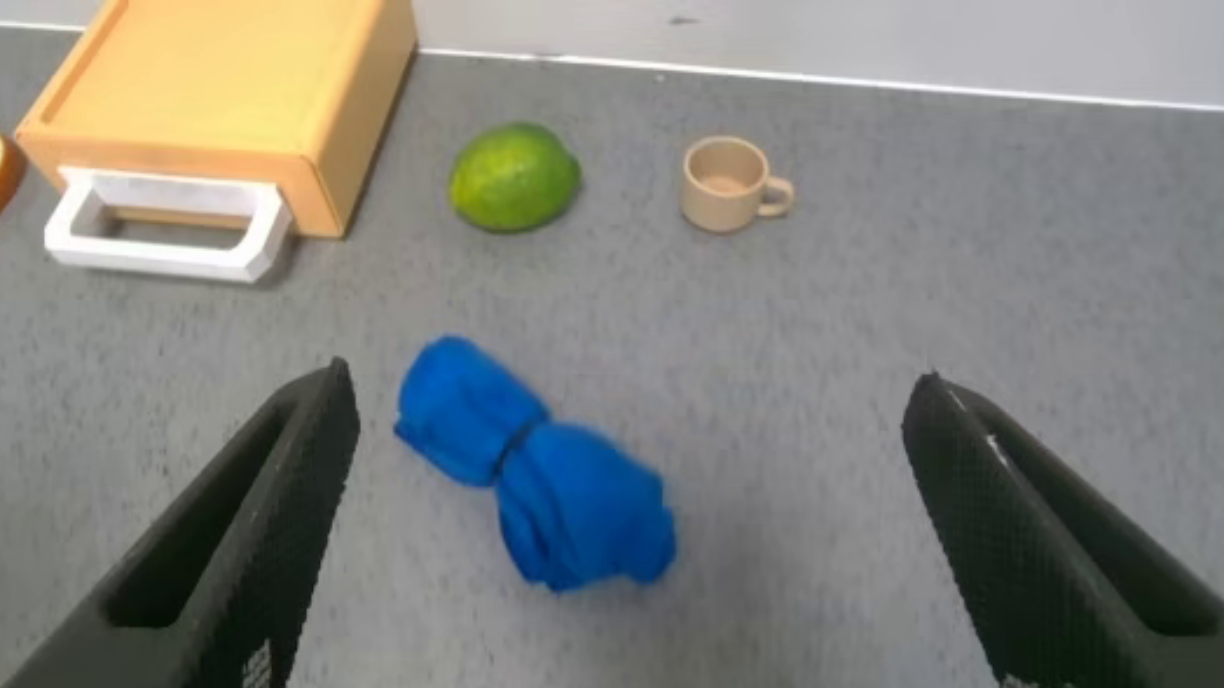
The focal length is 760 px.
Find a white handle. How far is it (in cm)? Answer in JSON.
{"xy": [101, 188], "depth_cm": 49.4}
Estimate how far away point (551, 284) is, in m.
0.498
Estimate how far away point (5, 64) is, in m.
0.618
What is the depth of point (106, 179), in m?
0.485
